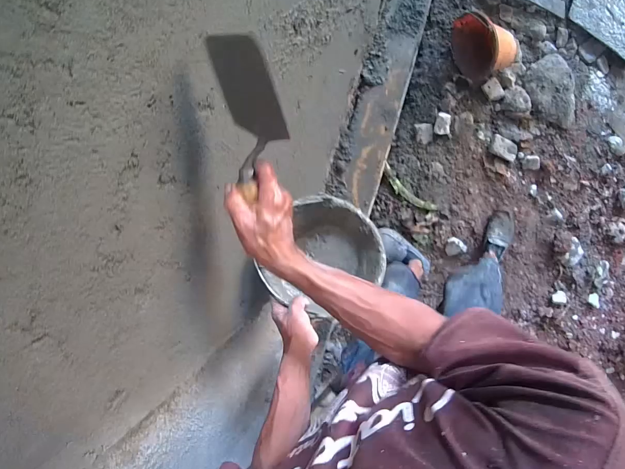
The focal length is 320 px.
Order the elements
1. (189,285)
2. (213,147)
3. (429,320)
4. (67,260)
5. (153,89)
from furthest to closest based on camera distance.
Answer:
(189,285)
(213,147)
(429,320)
(153,89)
(67,260)

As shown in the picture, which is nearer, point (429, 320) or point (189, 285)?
point (429, 320)

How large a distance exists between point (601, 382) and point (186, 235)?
490 mm

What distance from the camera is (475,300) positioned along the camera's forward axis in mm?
636

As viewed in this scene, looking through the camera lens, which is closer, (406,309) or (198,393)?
(406,309)

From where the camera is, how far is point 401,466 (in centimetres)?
17.2

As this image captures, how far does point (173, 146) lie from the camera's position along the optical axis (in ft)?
1.14

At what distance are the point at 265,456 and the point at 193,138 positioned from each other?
0.45m

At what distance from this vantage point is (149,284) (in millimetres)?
386

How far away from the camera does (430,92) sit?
1108 mm

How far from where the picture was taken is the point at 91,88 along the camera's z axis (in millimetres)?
209

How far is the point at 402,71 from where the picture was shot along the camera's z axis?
3.487ft

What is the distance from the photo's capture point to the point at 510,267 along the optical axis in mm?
1179

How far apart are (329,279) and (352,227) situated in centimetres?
33.5

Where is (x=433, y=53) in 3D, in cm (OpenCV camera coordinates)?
(47.0, -72.1, 105.5)

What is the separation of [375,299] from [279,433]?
0.845 feet

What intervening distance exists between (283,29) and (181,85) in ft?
0.78

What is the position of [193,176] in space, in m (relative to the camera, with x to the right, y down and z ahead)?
(-0.160, -0.077, 0.404)

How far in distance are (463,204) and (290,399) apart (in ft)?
3.44

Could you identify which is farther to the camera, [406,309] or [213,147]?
[213,147]

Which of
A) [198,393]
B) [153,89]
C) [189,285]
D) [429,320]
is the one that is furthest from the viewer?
[198,393]

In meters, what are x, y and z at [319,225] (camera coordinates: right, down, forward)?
(0.015, -0.021, 0.749)

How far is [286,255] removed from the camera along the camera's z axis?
0.38 m
